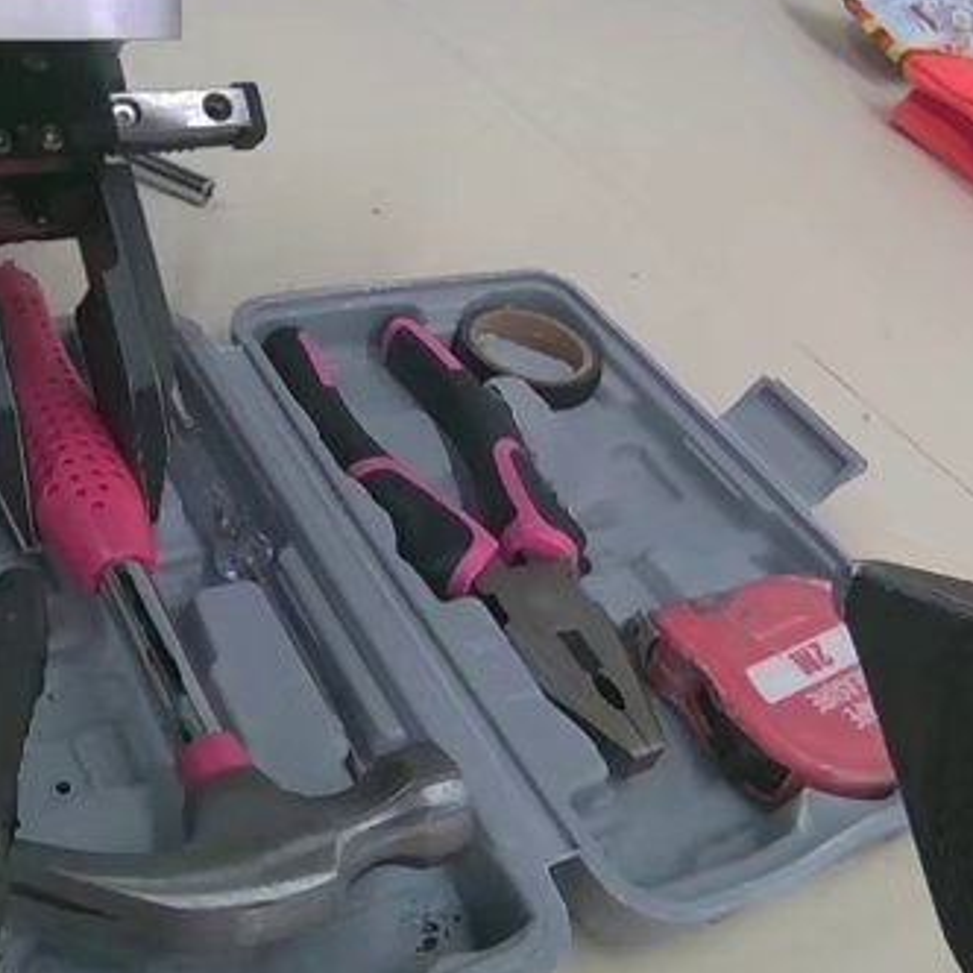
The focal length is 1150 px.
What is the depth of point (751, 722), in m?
0.242
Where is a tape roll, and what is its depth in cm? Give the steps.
Pixel: (502, 341)
Opposite edges: (462, 325), (598, 380)
Size in the image = sqrt((598 - 462)**2 + (380 - 325)**2) = 147 px
True size ~ 4.3 cm
Distance from the camera = focal length * true size / size in the image = 1150 * 4.3 / 147 = 33.6 cm
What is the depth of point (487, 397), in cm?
30.9
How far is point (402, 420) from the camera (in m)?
0.311
